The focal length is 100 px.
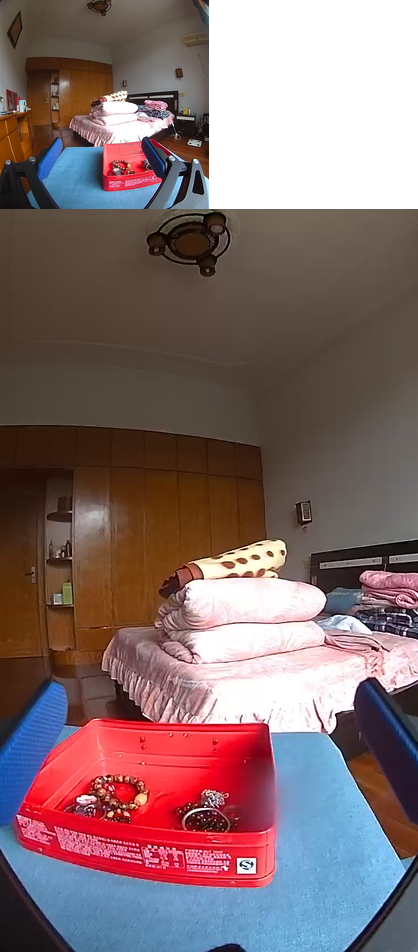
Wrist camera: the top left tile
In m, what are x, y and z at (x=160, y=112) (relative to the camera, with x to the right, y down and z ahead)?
(1.060, 0.138, 1.646)

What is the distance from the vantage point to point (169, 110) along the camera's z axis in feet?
7.097

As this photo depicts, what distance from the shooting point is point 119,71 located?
3974 millimetres

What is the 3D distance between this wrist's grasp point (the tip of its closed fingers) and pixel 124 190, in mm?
227

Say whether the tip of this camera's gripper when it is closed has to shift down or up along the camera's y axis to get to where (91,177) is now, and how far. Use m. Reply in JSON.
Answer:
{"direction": "down", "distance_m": 0.210}

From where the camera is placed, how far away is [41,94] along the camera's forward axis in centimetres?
328.2

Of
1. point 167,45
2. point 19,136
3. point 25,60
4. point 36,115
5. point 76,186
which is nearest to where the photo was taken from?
point 76,186

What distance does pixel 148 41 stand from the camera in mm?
2615

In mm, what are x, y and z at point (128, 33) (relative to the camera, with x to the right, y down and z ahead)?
(907, -2680, 2929)

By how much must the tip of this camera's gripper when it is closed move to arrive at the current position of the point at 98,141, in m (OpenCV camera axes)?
(-0.072, 0.416, 1.036)

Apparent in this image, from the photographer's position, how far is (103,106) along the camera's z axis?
1.249 meters

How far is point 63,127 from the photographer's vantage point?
124.98 inches

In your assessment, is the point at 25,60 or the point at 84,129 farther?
the point at 25,60

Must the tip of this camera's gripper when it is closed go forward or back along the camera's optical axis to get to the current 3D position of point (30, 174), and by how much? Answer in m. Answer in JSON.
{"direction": "back", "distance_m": 0.085}

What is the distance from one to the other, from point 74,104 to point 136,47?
3129 mm

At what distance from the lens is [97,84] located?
3.940 metres

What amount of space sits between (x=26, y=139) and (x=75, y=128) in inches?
43.59

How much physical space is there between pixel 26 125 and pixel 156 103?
2537mm

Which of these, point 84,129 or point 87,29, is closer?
point 84,129

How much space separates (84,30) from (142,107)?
3246 millimetres

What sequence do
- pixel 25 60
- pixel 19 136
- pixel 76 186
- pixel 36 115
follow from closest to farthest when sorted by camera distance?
1. pixel 76 186
2. pixel 19 136
3. pixel 25 60
4. pixel 36 115

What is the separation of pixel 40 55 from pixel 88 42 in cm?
208.4

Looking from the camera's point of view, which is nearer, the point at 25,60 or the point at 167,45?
the point at 167,45

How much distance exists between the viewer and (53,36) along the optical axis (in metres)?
2.734

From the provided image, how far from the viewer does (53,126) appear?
327.0 cm

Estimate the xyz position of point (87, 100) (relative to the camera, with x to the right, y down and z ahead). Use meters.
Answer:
(-0.624, -0.163, 3.724)

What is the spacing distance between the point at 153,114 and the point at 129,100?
5.590ft
